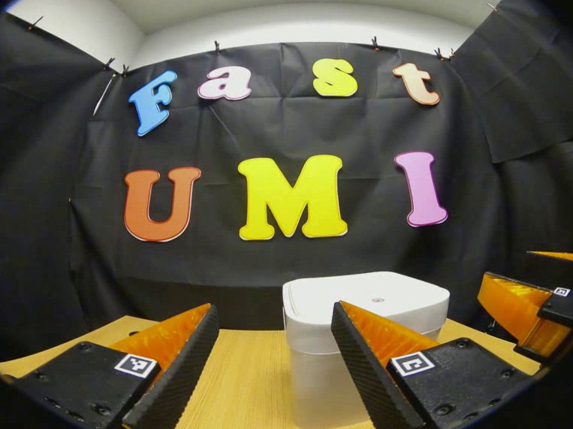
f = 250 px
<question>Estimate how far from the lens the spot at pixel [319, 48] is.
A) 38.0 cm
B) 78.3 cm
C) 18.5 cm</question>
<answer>B</answer>
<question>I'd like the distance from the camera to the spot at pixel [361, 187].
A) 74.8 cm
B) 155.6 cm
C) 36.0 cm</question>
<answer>A</answer>
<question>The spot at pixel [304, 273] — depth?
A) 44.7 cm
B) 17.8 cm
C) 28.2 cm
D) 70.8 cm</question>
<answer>D</answer>
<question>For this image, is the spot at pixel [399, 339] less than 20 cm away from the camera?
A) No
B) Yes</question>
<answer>B</answer>
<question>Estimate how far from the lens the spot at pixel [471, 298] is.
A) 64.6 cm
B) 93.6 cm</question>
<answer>A</answer>
